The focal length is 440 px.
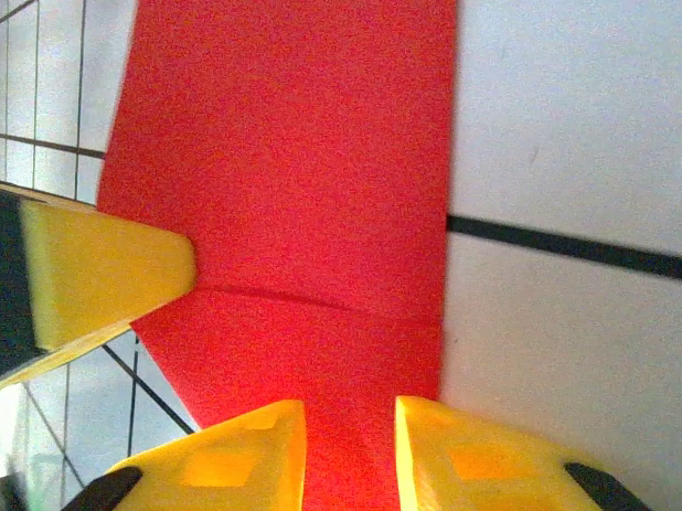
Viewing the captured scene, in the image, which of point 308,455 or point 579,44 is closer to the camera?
point 579,44

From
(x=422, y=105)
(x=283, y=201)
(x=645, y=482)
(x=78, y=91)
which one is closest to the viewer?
(x=645, y=482)

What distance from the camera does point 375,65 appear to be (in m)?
0.10

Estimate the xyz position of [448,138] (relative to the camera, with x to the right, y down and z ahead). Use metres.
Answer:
(0.023, -0.025, 0.092)

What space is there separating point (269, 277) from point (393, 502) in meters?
0.07

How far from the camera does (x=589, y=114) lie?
2.92 inches

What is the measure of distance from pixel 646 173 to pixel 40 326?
0.12 meters

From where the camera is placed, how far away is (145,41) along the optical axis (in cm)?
16.7

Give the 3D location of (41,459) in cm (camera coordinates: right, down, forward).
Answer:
(-23.2, 15.8, 33.1)

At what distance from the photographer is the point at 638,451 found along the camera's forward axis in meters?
0.07

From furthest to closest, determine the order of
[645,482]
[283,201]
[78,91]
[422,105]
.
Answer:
[78,91], [283,201], [422,105], [645,482]

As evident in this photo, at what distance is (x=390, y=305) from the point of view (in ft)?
0.33

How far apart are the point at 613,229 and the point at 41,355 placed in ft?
0.39

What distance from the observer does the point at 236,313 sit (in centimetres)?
13.1

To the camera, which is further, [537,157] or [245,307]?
[245,307]

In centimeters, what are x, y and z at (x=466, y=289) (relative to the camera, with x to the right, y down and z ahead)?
(2.6, 0.7, 9.0)

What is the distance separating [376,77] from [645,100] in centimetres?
5.5

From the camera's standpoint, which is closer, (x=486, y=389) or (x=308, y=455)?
(x=486, y=389)

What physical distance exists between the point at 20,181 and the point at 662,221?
0.43 metres

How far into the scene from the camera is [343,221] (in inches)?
4.33

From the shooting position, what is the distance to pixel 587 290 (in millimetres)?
75

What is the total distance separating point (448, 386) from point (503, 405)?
1.2 cm

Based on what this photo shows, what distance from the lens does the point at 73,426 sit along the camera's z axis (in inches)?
10.81
